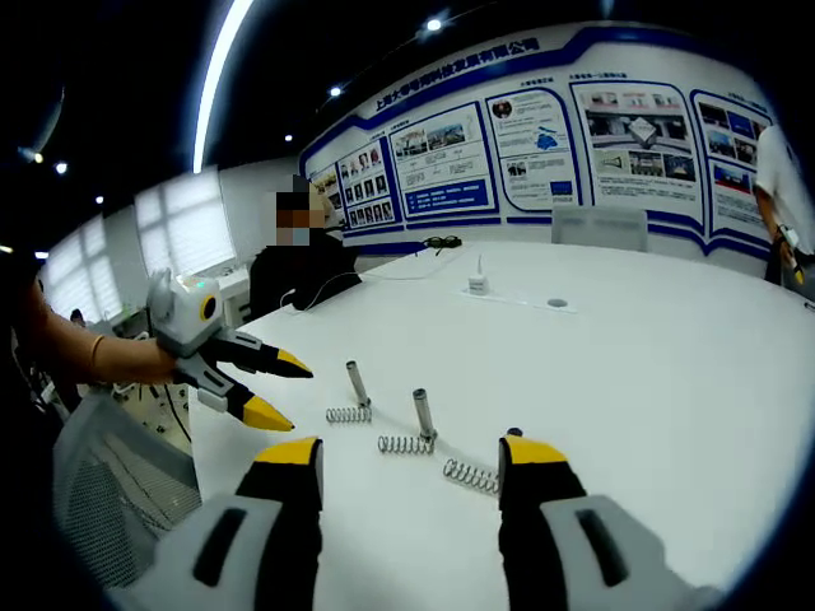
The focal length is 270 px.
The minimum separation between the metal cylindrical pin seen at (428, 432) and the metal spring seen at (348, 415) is 7 cm.
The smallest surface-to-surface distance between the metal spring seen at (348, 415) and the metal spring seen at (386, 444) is 4 cm.
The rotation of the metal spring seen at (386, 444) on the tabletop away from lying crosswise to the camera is 10°.
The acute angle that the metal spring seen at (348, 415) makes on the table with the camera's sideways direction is 0°.
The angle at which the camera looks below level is 21°.
